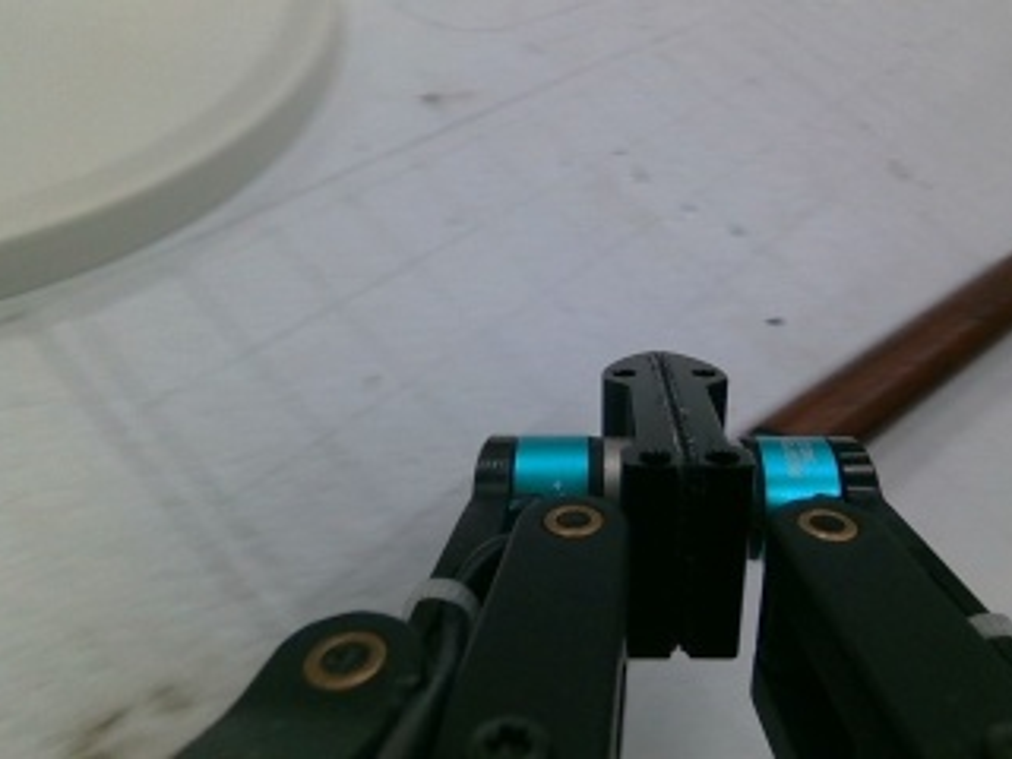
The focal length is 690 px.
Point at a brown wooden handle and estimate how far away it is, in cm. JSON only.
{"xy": [868, 393], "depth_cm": 16.1}
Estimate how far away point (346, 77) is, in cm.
18.1
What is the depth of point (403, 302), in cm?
14.9
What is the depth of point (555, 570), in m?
0.06
